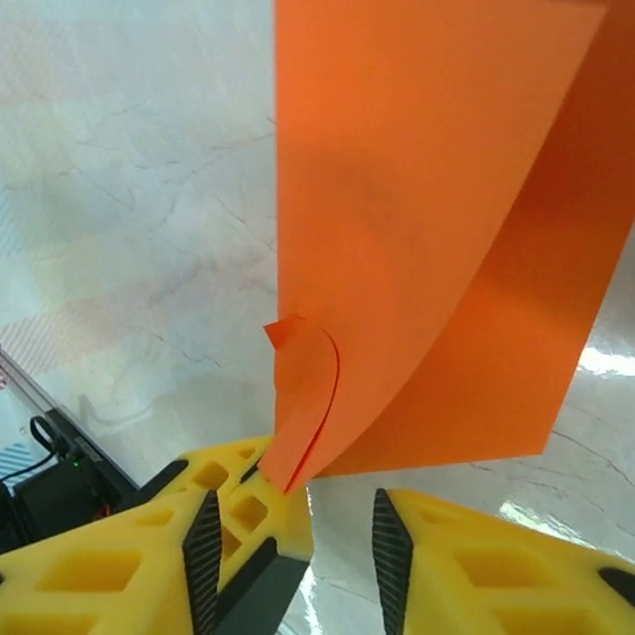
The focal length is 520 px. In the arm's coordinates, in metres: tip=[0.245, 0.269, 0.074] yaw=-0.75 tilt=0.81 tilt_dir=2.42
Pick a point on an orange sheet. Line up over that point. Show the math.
Orange sheet: pixel (454, 294)
Going straight down, the gripper lands at: (478, 375)
Offset right in the image ≈ -0.009 m
Offset up in the image ≈ 0.019 m
Image right, in the arm's axes = (cos(yaw), sin(yaw)) = (cos(-0.75), sin(-0.75)) = (0.732, -0.682)
Image up, in the arm's axes = (-sin(yaw), cos(yaw)) = (0.682, 0.732)
Move = offset right * image right + offset up * image up = -0.009 * (0.732, -0.682) + 0.019 * (0.682, 0.732) = (0.006, 0.020) m
Target = tip + move = (0.245, 0.269) + (0.006, 0.020) = (0.251, 0.289) m
Length of the move = sqrt(0.006^2 + 0.020^2) = 0.021 m
Lined up already (within 0.02 m)? 0.021 >= 0.02, so no
